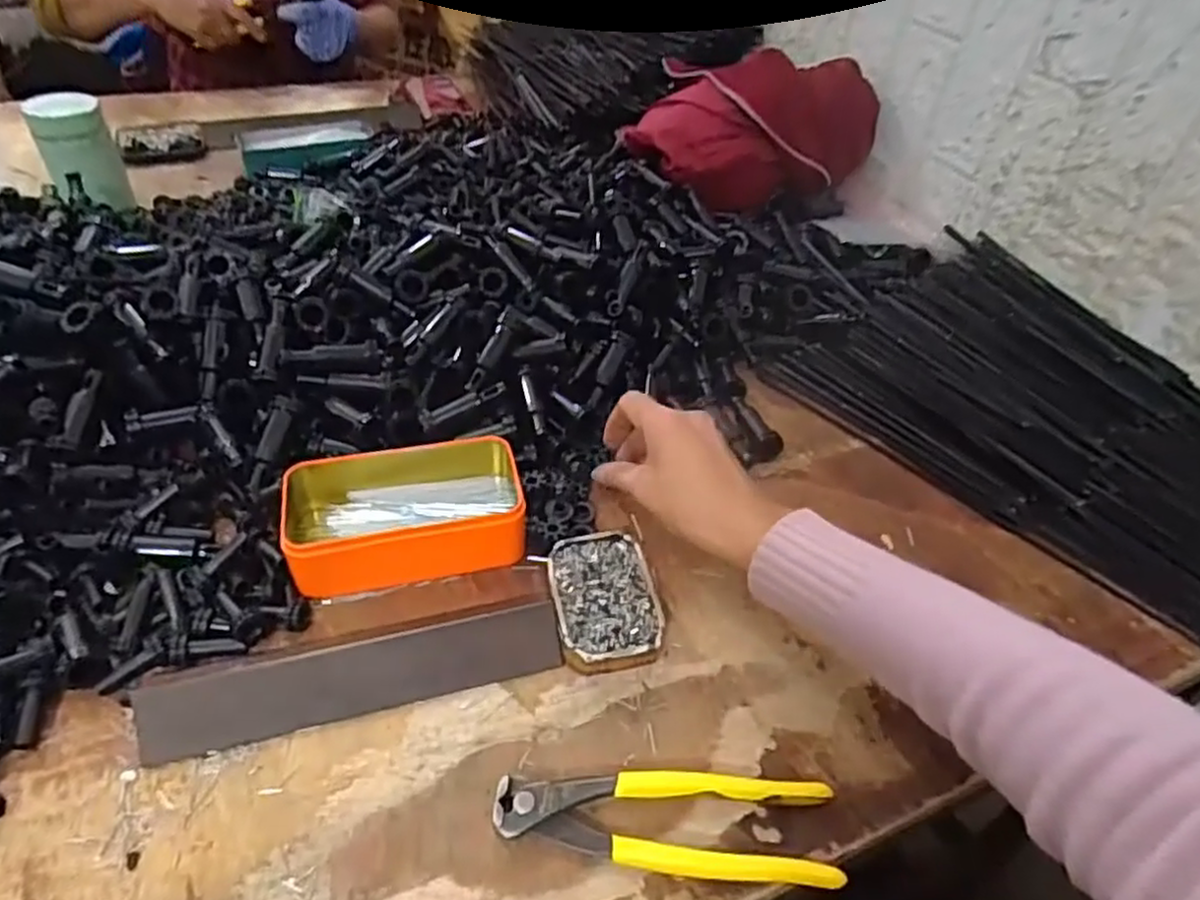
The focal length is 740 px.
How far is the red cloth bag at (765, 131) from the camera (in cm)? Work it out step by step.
Edges: (620, 139), (879, 108)
True size across the line of sight ≈ 27.4 cm
Apparent size = √((879 - 620)² + (139 - 108)²) = 261 px
Distance = focal length · true size / apparent size = 740 · 27.4 / 261 = 77.7 cm
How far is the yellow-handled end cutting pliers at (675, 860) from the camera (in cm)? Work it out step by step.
Edges: (497, 834), (832, 865)
True size across the line of sight ≈ 16.7 cm
Apparent size = √((832 - 497)² + (865 - 834)²) = 336 px
Distance = focal length · true size / apparent size = 740 · 16.7 / 336 = 36.8 cm
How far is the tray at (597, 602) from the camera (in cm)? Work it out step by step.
Edges: (592, 533), (620, 669)
True size across the line of sight ≈ 8.5 cm
Apparent size = √((620 - 592)² + (669 - 533)²) = 139 px
Distance = focal length · true size / apparent size = 740 · 8.5 / 139 = 45.3 cm
